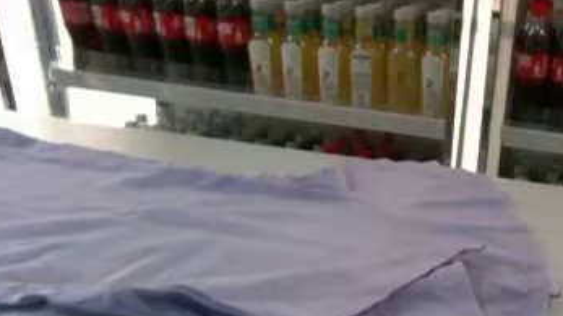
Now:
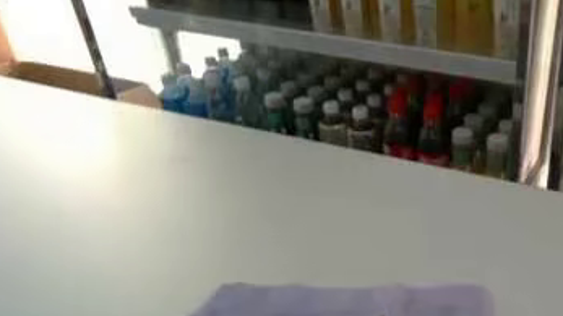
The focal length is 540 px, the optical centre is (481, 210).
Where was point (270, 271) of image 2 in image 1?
[324, 220]
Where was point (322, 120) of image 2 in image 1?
hidden
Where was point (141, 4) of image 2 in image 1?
[69, 67]
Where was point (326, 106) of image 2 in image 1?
hidden
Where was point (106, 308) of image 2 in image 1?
[209, 240]
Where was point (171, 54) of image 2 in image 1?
hidden
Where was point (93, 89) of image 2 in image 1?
out of view
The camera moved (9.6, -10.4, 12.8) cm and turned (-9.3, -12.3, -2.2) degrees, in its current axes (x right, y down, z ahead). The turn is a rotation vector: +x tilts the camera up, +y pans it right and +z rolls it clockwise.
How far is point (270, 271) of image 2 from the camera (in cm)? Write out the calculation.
In image 1: (324, 220)
Lens distortion: small
With the camera's turn undone = (324, 220) rotated by (9.3, 12.3, 2.2) degrees = (445, 129)
Disparity in x = 445 - 270 = 175 px
Pixels from centre = 445 - 481 = -36 px
Depth = (focal length × move right - pixels from centre × move ahead) / disparity = (540 × 9.6 - (-36) × 12.8) / 175 = (5184 - (-460.8)) / 175 = 5644.8 / 175 = 32.3 cm
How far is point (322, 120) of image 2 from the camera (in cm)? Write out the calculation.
In image 1: hidden, so can't triangulate
Depth ≈ 108.8 cm
